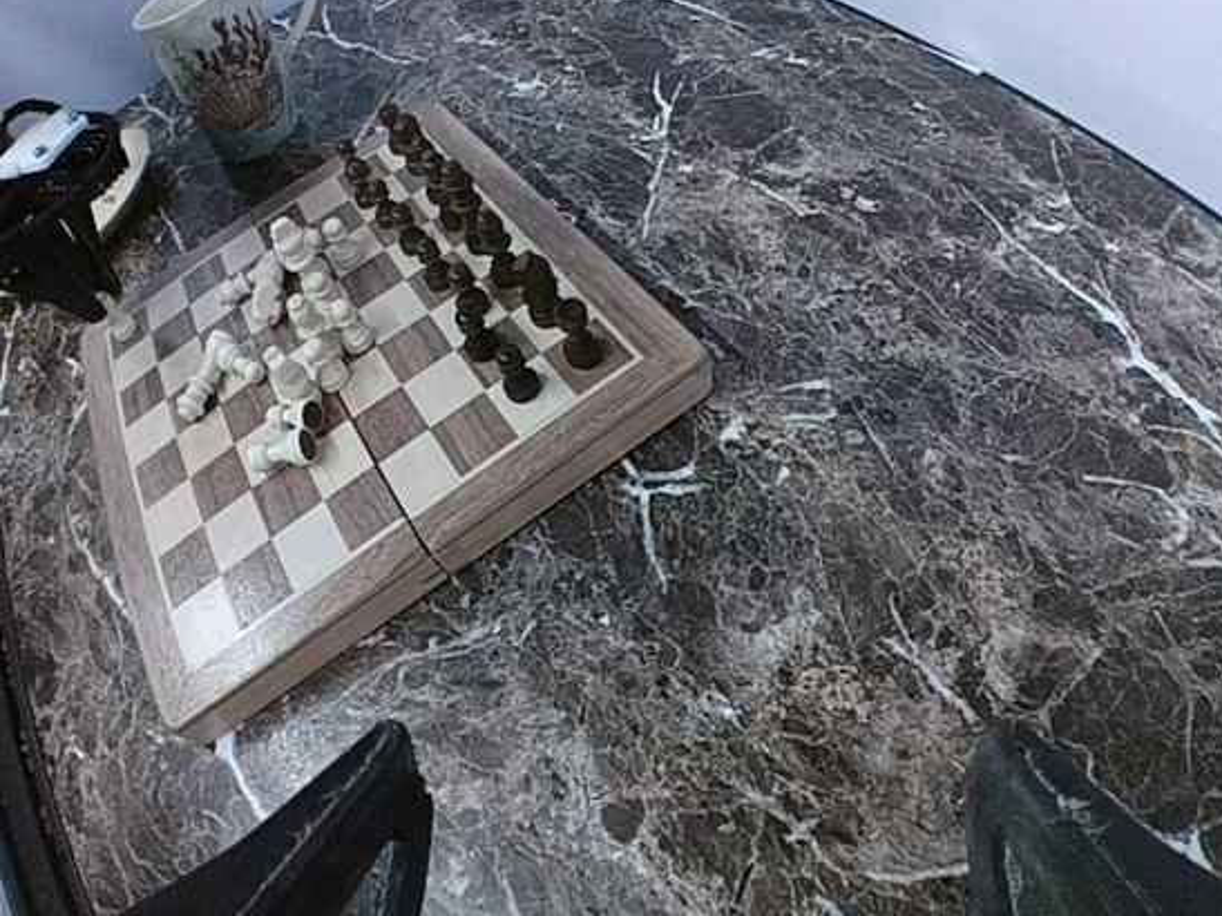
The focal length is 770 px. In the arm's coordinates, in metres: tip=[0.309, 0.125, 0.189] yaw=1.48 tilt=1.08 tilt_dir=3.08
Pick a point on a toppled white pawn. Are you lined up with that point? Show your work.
Toppled white pawn: at (296, 447)
Where the gripper would land if it went straight down: (725, 832)
Gap right in the picture ≈ -0.182 m
Gap up in the picture ≈ 0.141 m
Picture right, in the arm's axes = (cos(yaw), sin(yaw)) = (cos(1.48), sin(1.48)) = (0.091, 0.996)
Picture up, in the arm's axes = (-sin(yaw), cos(yaw)) = (-0.996, 0.091)
Move = gap right × picture right + gap up × picture up = -0.182 × (0.091, 0.996) + 0.141 × (-0.996, 0.091) = (-0.157, -0.168) m
New position = tip + move = (0.309, 0.125) + (-0.157, -0.168) = (0.152, -0.043) m
Distance to move = √((-0.157)² + (-0.168)²) = 0.230 m
Lined up (within 0.02 m)? 0.230 ≥ 0.02, so no
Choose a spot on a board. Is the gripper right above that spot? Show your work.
Board: at (255, 575)
Where the gripper would land if it went straight down: (725, 832)
Gap right in the picture ≈ -0.196 m
Gap up in the picture ≈ 0.087 m
Picture right, in the arm's axes = (cos(yaw), sin(yaw)) = (cos(1.48), sin(1.48)) = (0.091, 0.996)
Picture up, in the arm's axes = (-sin(yaw), cos(yaw)) = (-0.996, 0.091)
Move = gap right × picture right + gap up × picture up = -0.196 × (0.091, 0.996) + 0.087 × (-0.996, 0.091) = (-0.104, -0.187) m
New position = tip + move = (0.309, 0.125) + (-0.104, -0.187) = (0.205, -0.062) m
Distance to move = √((-0.104)² + (-0.187)²) = 0.214 m
Lined up (within 0.02 m)? 0.214 ≥ 0.02, so no
